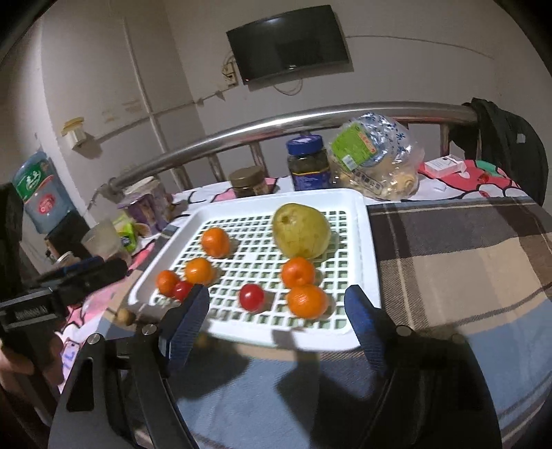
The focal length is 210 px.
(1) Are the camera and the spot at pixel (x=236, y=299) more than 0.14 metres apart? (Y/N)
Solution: Y
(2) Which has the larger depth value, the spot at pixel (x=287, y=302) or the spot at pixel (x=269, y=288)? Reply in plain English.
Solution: For the spot at pixel (x=287, y=302) versus the spot at pixel (x=269, y=288), the deeper object is the spot at pixel (x=269, y=288).
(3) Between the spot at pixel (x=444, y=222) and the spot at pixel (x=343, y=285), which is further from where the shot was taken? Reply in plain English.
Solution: Of the spot at pixel (x=343, y=285) and the spot at pixel (x=444, y=222), the one farther from the camera is the spot at pixel (x=444, y=222).
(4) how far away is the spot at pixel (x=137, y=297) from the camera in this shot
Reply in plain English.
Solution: The z-distance from the camera to the spot at pixel (x=137, y=297) is 0.248 metres.
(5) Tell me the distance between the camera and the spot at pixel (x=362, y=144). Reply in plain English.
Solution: The distance between the lens and the spot at pixel (x=362, y=144) is 0.315 metres.
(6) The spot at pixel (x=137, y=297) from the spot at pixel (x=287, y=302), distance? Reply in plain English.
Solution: A string stretched from the spot at pixel (x=137, y=297) to the spot at pixel (x=287, y=302) would measure 0.219 metres.
